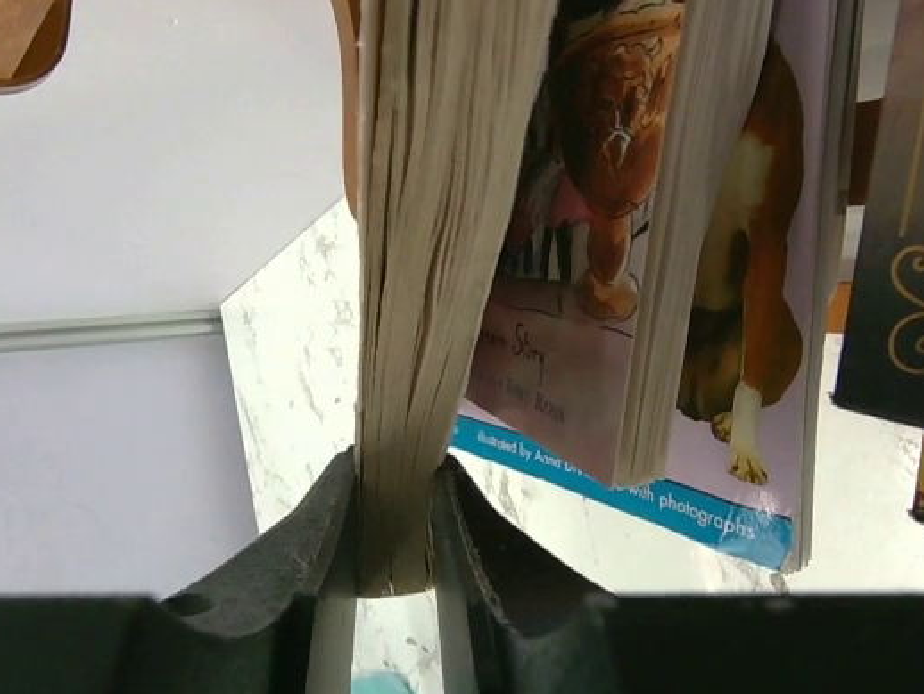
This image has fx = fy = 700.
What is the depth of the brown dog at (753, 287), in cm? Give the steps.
Real size ≈ 7.4 cm
Edge pixels: (729, 442), (788, 64)
Size in the image = √((788 − 729)² + (442 − 64)²) = 383 px
Distance = focal length × real size ÷ size in the image = 700 × 7.4 ÷ 383 = 13.5 cm
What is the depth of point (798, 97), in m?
0.128
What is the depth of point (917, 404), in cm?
9.3
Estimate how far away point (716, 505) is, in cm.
15.1
